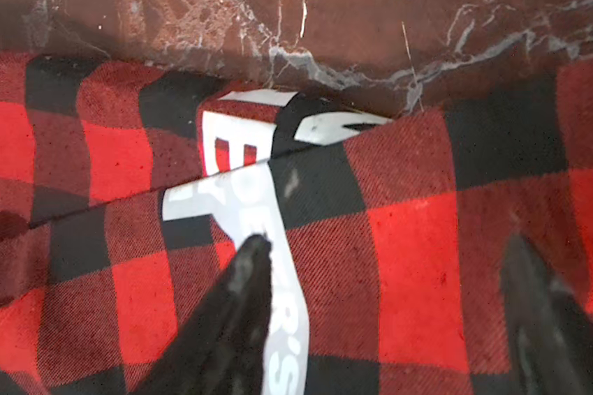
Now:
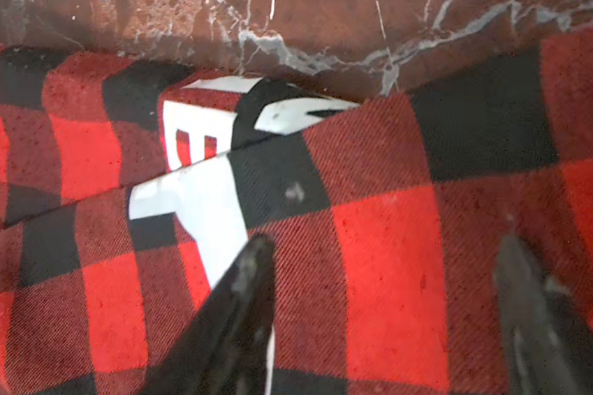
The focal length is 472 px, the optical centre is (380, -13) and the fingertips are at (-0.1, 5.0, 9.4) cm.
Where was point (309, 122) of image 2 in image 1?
[348, 134]
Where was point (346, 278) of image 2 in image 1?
[379, 274]
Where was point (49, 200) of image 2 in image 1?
[77, 201]
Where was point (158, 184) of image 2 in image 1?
[194, 188]
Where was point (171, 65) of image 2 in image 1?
[202, 77]
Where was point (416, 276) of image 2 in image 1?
[439, 272]
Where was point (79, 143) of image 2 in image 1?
[111, 148]
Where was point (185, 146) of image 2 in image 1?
[224, 154]
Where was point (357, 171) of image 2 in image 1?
[392, 178]
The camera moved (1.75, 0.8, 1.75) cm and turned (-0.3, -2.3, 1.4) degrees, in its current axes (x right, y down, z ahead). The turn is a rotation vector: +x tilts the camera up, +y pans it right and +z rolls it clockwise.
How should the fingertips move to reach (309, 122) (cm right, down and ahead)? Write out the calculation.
Match in image 1: (348, 134)
Lens distortion: small
Without the rotation = (348, 134) rotated by (0.3, 2.3, -1.4) degrees = (371, 132)
Disparity in x = 371 - 309 = 62 px
Pixels from centre = 371 - 380 = -9 px
Depth = (focal length · move right - pixels from centre · move ahead) / disparity = (472 · 1.75 - (-9) · 1.75) / 62 = (826 - (-15.75)) / 62 = 841.75 / 62 = 13.6 cm
Right of the camera ≈ -2.0 cm
Down from the camera ≈ 3.6 cm
From the fingertips = (right, down, depth) - fingertips = (-2.0, 3.6, 13.6) - (-0.1, 5.0, 9.4) = (-1.9, -1.4, 4.2) cm
Between the fingers? no
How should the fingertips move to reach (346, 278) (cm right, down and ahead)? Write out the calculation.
Match in image 1: (379, 274)
Lens distortion: small
Without the rotation = (379, 274) rotated by (0.3, 2.3, -1.4) degrees = (405, 271)
Disparity in x = 405 - 346 = 59 px
Pixels from centre = 405 - 380 = 25 px
Depth = (focal length · move right - pixels from centre · move ahead) / disparity = (472 · 1.75 - 25 · 1.75) / 59 = (826 - 43.75) / 59 = 782.25 / 59 = 13.3 cm
Right of the camera ≈ -0.9 cm
Down from the camera ≈ 7.7 cm
From the fingertips = (right, down, depth) - fingertips = (-0.9, 7.7, 13.3) - (-0.1, 5.0, 9.4) = (-0.8, 2.7, 3.9) cm
Between the fingers? no
